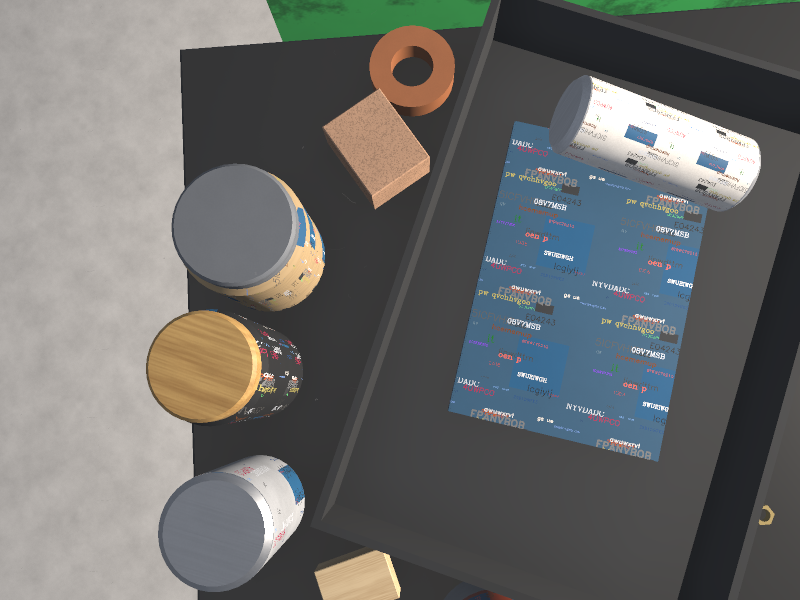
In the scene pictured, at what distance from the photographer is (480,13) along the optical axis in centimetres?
113.1

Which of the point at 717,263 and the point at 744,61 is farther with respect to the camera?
the point at 717,263

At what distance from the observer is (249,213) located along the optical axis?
441 millimetres

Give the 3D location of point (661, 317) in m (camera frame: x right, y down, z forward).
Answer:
(0.187, 0.013, 0.527)

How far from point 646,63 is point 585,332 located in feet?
0.649

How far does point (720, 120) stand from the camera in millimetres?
557

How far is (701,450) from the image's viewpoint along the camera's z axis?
52.8 centimetres

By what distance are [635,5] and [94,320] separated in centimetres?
114.3

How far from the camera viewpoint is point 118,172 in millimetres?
1509

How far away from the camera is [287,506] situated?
465 mm

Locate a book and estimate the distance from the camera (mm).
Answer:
(578, 302), 530 mm

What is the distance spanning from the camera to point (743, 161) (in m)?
0.484

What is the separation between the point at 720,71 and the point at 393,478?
1.196ft

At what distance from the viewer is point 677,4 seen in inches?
45.05

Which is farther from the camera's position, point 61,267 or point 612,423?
point 61,267

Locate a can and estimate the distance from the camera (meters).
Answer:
[230, 522], 0.415 meters

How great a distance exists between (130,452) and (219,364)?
1.155m

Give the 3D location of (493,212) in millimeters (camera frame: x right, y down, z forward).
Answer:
(69, -65, 544)

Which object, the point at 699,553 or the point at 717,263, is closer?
the point at 699,553
